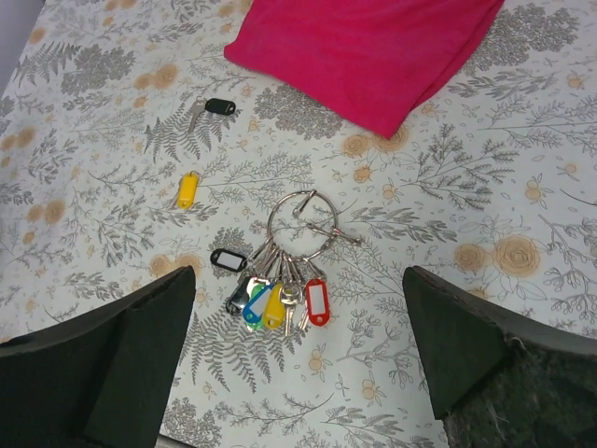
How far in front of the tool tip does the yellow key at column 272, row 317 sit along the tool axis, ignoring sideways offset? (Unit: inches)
approximately 3.7 in
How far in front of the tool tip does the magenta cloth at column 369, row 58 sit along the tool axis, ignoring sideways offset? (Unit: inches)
approximately 14.0 in
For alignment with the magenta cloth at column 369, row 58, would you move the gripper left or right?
right
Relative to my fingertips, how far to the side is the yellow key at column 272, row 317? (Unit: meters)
0.030 m left
